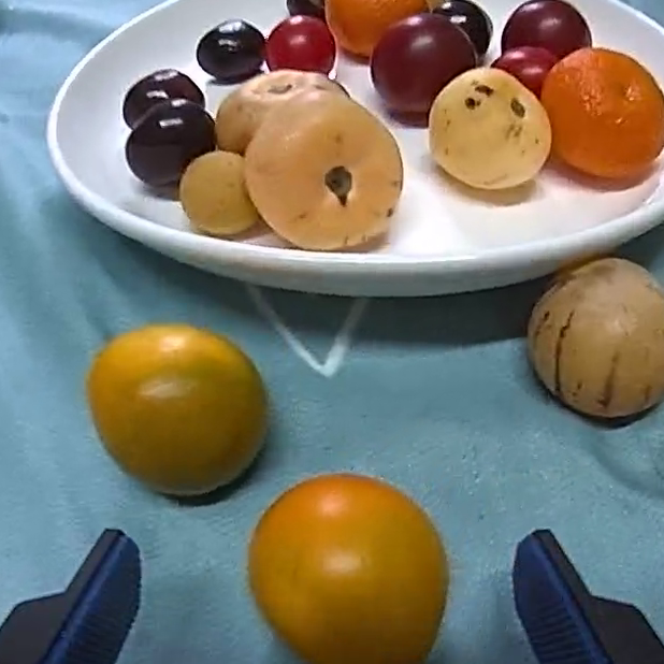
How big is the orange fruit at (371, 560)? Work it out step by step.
Real span ≈ 3.5 cm
Endpoints: (287, 645), (423, 510)
Span in pixels = √((423 - 287)² + (645 - 510)²) = 192 px
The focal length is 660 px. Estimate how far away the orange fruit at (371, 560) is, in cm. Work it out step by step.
Depth = focal length × real span / span in pixels = 660 × 3.5 / 192 = 12.0 cm
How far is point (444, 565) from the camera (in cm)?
11.9
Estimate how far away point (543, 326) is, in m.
0.157
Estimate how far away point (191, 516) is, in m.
0.150
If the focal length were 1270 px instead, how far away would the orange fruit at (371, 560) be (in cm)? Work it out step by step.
Depth = focal length × real span / span in pixels = 1270 × 3.5 / 192 = 23.2 cm
